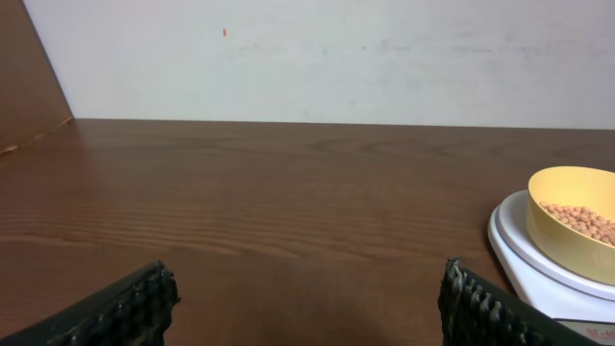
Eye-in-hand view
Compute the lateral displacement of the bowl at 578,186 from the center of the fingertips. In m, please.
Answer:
0.263 m to the right
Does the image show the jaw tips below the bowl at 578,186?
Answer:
yes
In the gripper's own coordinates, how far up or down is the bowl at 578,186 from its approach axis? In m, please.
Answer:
0.074 m down
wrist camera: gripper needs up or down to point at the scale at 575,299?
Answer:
down
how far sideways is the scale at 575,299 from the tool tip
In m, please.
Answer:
0.212 m to the right
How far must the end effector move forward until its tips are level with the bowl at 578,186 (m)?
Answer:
0.197 m
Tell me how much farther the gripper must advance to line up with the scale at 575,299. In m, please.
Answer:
0.107 m
